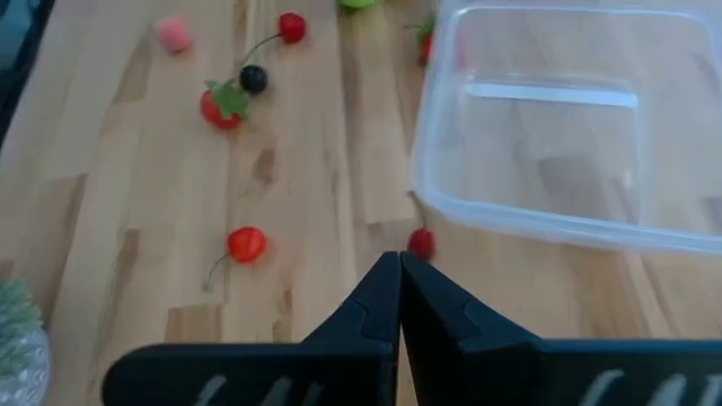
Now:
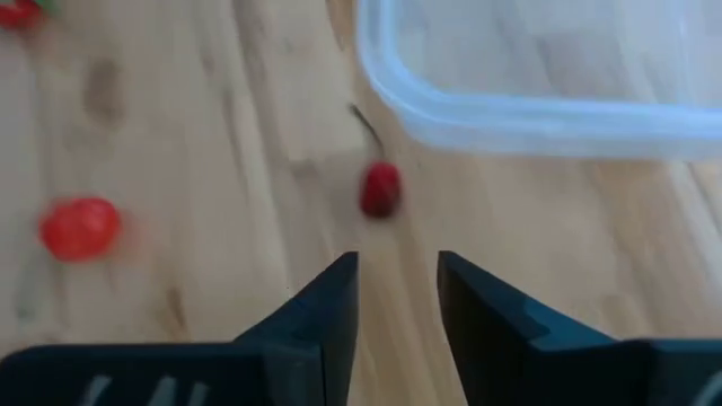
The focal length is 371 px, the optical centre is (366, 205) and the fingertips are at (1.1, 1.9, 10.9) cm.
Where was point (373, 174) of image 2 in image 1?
[418, 236]
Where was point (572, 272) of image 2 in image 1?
[543, 314]
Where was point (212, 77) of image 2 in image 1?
[327, 165]
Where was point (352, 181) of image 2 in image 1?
[404, 239]
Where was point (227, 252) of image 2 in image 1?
[322, 273]
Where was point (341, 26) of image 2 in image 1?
[409, 142]
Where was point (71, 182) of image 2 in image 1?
[241, 217]
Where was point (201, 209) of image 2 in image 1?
[311, 244]
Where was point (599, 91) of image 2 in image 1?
[578, 203]
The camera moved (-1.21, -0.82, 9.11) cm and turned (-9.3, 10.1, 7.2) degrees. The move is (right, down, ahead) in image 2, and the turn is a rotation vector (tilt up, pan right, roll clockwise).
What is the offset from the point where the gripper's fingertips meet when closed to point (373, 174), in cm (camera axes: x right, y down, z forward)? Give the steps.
In image 1: (418, 236)
Lens distortion: small
Without the rotation = (418, 236) rotated by (9.3, -10.1, -7.2) degrees = (352, 173)
Disparity in x = 352 - 373 = -21 px
Pixels from centre = 352 - 366 = -14 px
Depth = (focal length * move right - pixels from centre * move ahead) / disparity = (371 * (-1.21) - (-14) * 9.11) / (-21) = (-448.91 - (-127.54)) / (-21) = -321.37 / (-21) = 15.3 cm
Right of the camera = (x - centre x) * depth / focal length = (373 - 366) * 15.3 / 371 = 0.3 cm
Down from the camera = (y - centre y) * depth / focal length = (174 - 205) * 15.3 / 371 = -1.3 cm
Offset = (right, down, depth) - fingertips = (0.3, -1.3, 15.3) - (1.1, 1.9, 10.9) = (-0.8, -3.2, 4.4) cm
Between the fingers? no
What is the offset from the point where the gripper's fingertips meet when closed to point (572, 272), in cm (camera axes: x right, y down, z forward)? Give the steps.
In image 1: (543, 314)
Lens distortion: small
Without the rotation = (543, 314) rotated by (9.3, -10.1, -7.2) degrees = (472, 229)
Disparity in x = 472 - 572 = -100 px
Pixels from centre = 472 - 366 = 106 px
Depth = (focal length * move right - pixels from centre * move ahead) / disparity = (371 * (-1.21) - 106 * 9.11) / (-100) = (-448.91 - 965.66) / (-100) = -1414.57 / (-100) = 14.1 cm
Right of the camera = (x - centre x) * depth / focal length = (572 - 366) * 14.1 / 371 = 7.8 cm
Down from the camera = (y - centre y) * depth / focal length = (272 - 205) * 14.1 / 371 = 2.5 cm
Offset = (right, down, depth) - fingertips = (7.8, 2.5, 14.1) - (1.1, 1.9, 10.9) = (6.7, 0.6, 3.2) cm
Between the fingers? no
